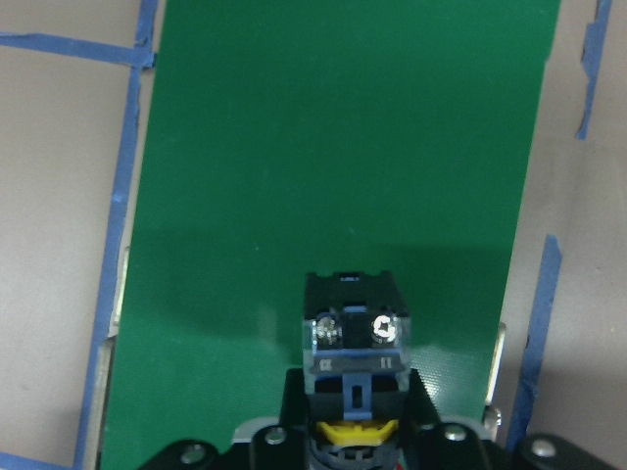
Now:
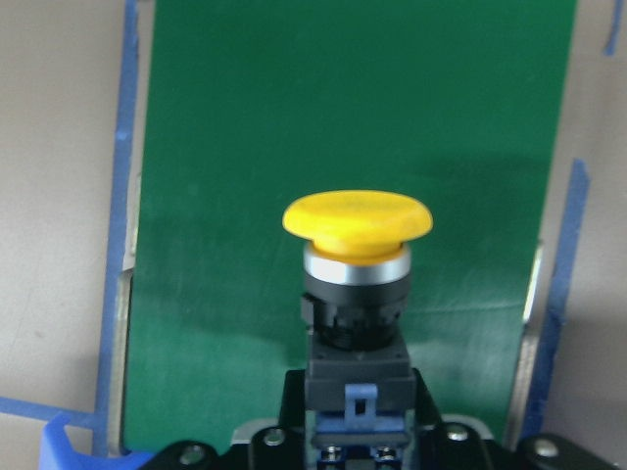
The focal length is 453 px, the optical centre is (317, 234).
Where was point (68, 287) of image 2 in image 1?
[56, 341]
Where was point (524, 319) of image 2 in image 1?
[487, 401]
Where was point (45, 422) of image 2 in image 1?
out of view
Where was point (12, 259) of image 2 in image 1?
[4, 312]
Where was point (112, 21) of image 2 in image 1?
[115, 91]
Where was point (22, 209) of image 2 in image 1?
[17, 263]
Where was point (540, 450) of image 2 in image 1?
on the gripper
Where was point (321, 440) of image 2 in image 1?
moved
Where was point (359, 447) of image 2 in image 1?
moved
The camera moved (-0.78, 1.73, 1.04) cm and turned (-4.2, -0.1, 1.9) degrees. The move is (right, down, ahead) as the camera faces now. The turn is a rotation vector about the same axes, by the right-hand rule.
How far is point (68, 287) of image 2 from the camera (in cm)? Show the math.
In image 1: (56, 341)
Lens distortion: small
With the camera's turn undone = (56, 341) rotated by (4.2, 0.1, -1.9) degrees = (64, 315)
Shift in y = 315 - 287 = 28 px
Pixels from centre = 315 - 234 = 81 px
Depth = (focal length * move down - pixels from centre * move ahead) / shift = (453 * 1.73 - 81 * 1.04) / 28 = (783.69 - 84.24) / 28 = 699.45 / 28 = 25.0 cm
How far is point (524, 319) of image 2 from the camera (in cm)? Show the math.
In image 1: (487, 401)
Lens distortion: small
With the camera's turn undone = (487, 401) rotated by (4.2, 0.1, -1.9) degrees = (489, 359)
Shift in y = 359 - 319 = 40 px
Pixels from centre = 359 - 234 = 125 px
Depth = (focal length * move down - pixels from centre * move ahead) / shift = (453 * 1.73 - 125 * 1.04) / 40 = (783.69 - 130) / 40 = 653.69 / 40 = 16.3 cm
